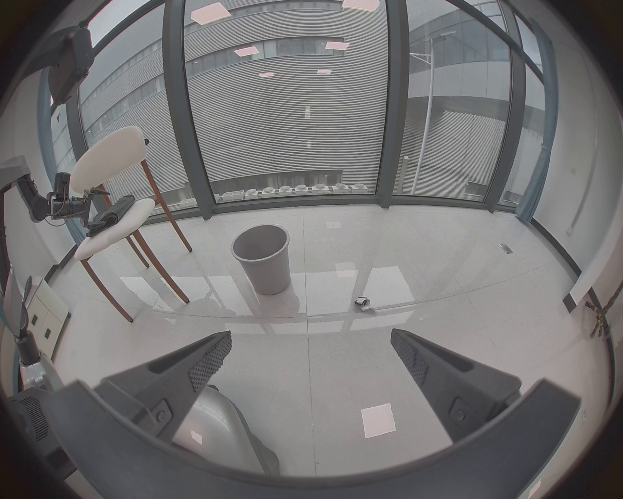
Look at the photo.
From the camera, how far is the point at [327, 320], in mm? Tell me briefly.
Maybe 618 mm.
What distance is the point at [328, 175] from the camera at, in mm? Tell me briefly.
About 1253 mm.
Which is the closer of the two, the point at [349, 125] or the point at [316, 373]? Answer in a sentence.
The point at [316, 373] is closest.
